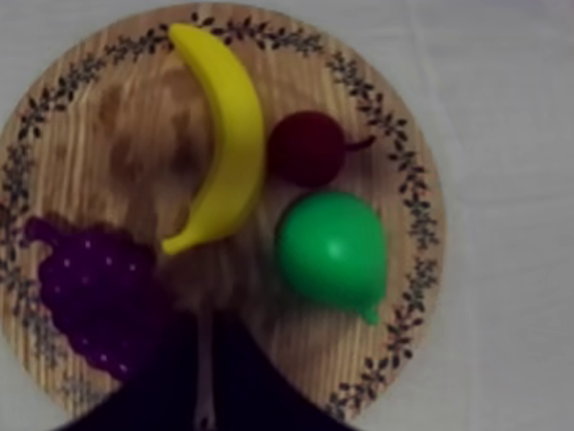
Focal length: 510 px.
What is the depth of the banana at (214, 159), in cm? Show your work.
Actual size ≈ 12.5 cm
Edge pixels: (212, 241), (218, 40)
Apparent size = √((218 - 212)² + (241 - 40)²) = 201 px
Distance from the camera = focal length × actual size / apparent size = 510 × 12.5 / 201 = 31.7 cm
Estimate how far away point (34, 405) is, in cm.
30.5
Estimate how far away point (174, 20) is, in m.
0.327
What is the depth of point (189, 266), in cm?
32.1
